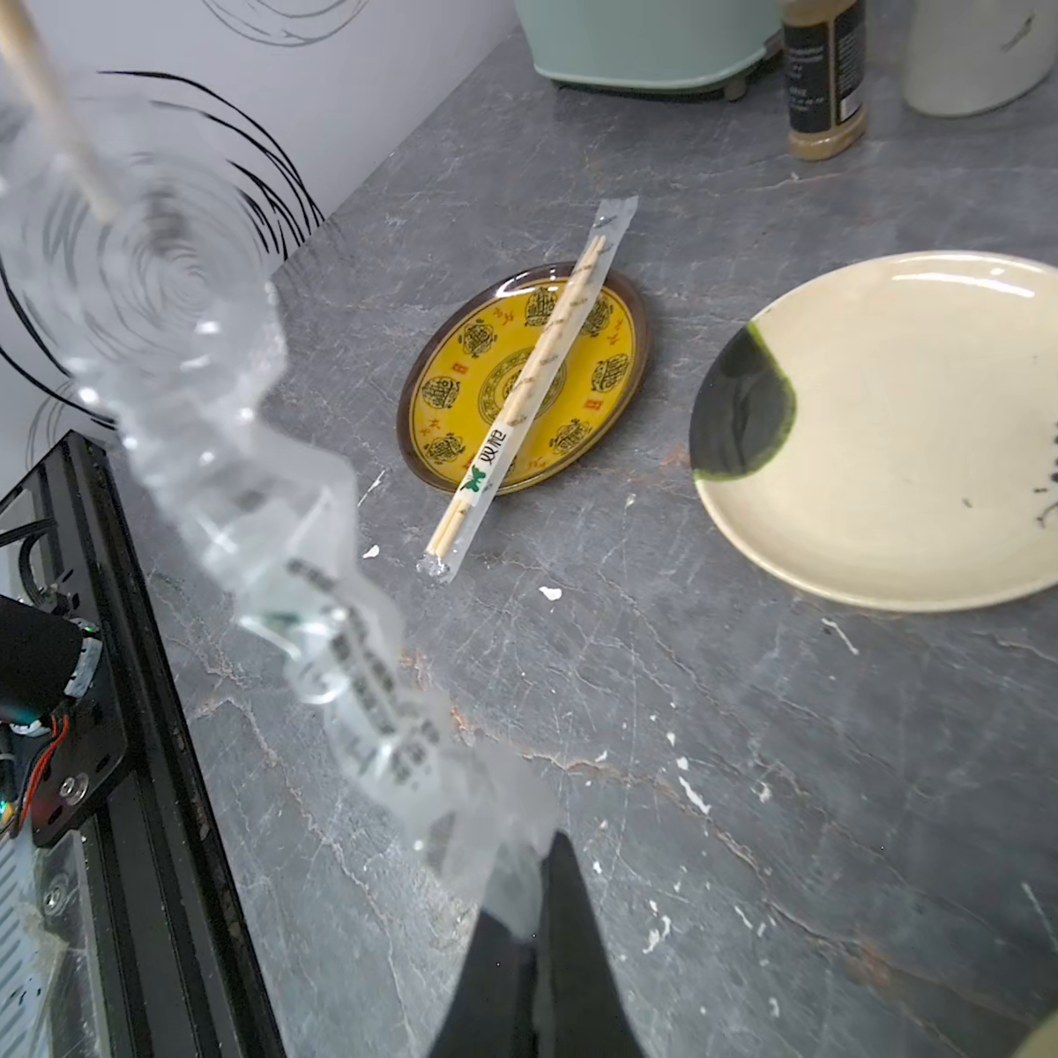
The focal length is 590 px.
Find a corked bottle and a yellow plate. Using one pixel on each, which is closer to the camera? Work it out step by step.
Corked bottle: pixel (840, 38), depth ~ 27.6 cm
Yellow plate: pixel (475, 354), depth ~ 36.7 cm
Comparison: 27.6 < 36.7
Answer: corked bottle
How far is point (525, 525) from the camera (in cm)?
29.3
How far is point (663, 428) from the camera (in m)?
0.285
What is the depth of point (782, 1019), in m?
0.169
